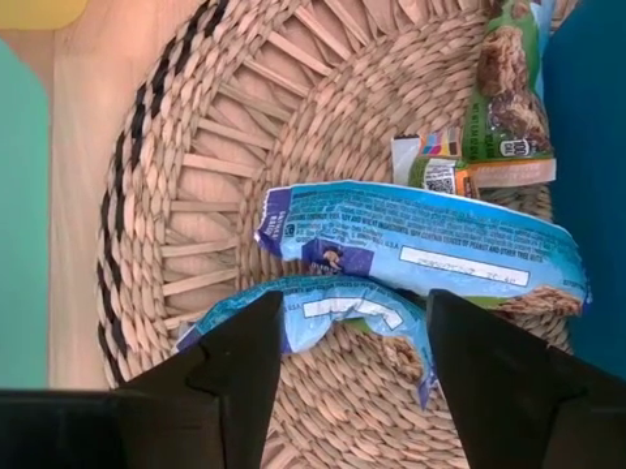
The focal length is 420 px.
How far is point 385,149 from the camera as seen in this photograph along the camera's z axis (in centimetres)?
19.4

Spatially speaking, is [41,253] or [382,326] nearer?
[382,326]

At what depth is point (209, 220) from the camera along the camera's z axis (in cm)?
18.7

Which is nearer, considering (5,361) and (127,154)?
(5,361)

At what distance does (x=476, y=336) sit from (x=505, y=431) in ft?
0.055

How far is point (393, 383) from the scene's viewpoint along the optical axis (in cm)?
18.1

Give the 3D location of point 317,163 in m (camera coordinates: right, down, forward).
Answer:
(0.002, -0.032, 0.192)

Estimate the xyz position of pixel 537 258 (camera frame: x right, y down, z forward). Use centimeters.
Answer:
(7.9, 0.9, 15.0)

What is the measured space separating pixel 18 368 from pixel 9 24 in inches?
6.09

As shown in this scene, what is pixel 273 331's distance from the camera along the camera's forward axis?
0.292ft

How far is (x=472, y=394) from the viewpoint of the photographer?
0.082 meters

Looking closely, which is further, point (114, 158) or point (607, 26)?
point (114, 158)

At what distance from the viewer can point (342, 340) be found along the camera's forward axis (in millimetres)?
183

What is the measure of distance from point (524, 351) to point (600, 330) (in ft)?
0.405

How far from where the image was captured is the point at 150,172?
18.4 centimetres

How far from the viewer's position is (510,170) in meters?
0.177

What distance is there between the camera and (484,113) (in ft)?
0.601

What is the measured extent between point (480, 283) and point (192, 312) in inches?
4.57

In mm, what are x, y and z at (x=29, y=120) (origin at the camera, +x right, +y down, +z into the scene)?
(-120, -48, 175)

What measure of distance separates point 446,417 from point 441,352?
0.338 ft

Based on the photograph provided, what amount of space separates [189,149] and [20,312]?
9.7cm
